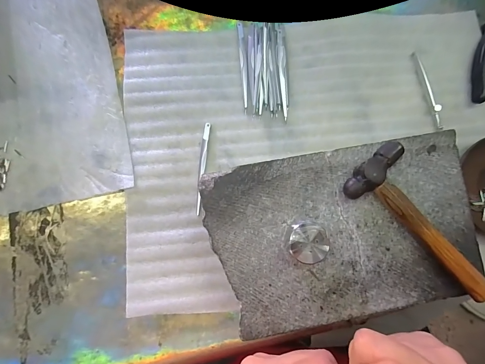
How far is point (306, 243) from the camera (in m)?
0.225
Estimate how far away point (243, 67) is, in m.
0.316
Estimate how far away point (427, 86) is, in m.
0.318
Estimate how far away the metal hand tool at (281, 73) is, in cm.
31.7
